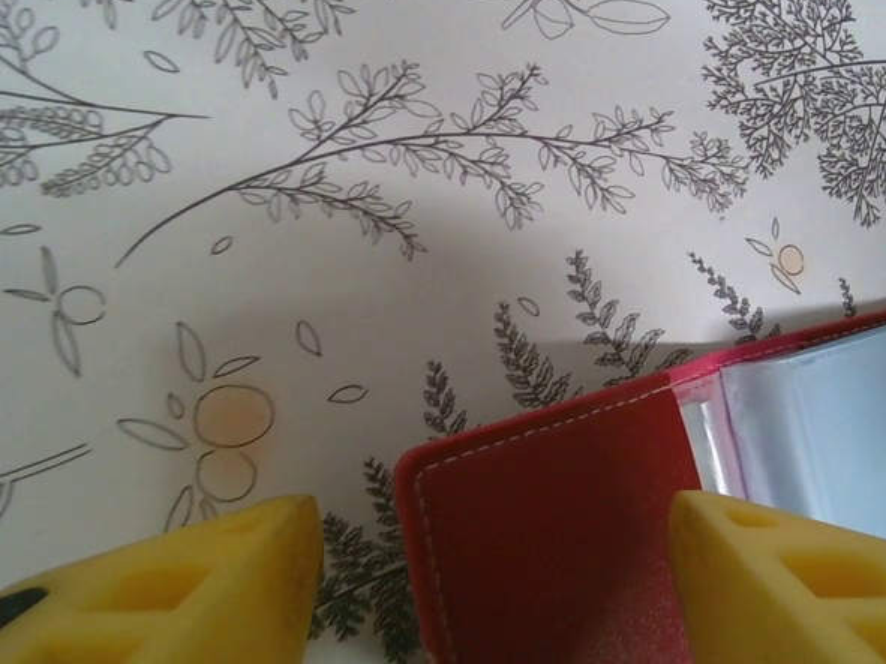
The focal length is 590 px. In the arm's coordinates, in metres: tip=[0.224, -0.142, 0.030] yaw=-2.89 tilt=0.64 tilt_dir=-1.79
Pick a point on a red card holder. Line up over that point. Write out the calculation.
Red card holder: at (534, 513)
Where the gripper would land: (493, 517)
Gap right in the image ≈ 0.007 m
Gap up in the image ≈ 0.000 m
Image right, in the arm's axes = (cos(yaw), sin(yaw)) = (cos(-2.89), sin(-2.89)) = (-0.969, -0.249)
Image up, in the arm's axes = (-sin(yaw), cos(yaw)) = (0.249, -0.969)
Move = gap right × image right + gap up × image up = 0.007 × (-0.969, -0.249) + 0.000 × (0.249, -0.969) = (-0.007, -0.002) m
Target = tip + move = (0.224, -0.142) + (-0.007, -0.002) = (0.217, -0.144) m
Distance to move = √((-0.007)² + (-0.002)²) = 0.007 m
Lined up before the move (within 0.02 m)? 0.007 < 0.02, so yes
